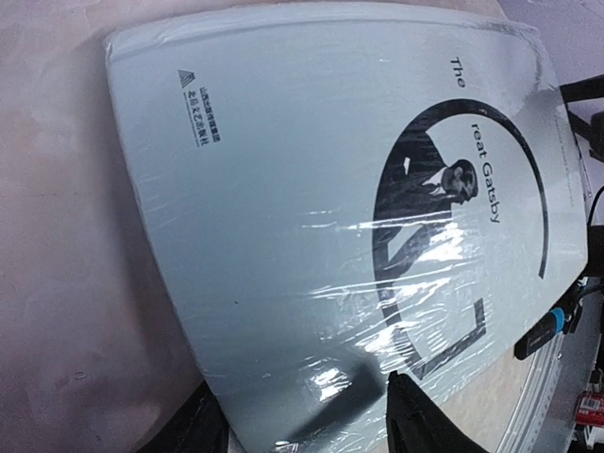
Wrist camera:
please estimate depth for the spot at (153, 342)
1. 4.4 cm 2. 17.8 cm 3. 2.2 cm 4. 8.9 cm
4.
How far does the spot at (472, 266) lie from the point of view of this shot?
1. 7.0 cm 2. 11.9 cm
2.
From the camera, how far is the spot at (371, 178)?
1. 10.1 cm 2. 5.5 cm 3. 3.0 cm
1.
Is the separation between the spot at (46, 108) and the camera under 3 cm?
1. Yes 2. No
2.
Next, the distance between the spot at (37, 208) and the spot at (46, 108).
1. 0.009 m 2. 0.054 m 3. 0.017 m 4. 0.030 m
4.
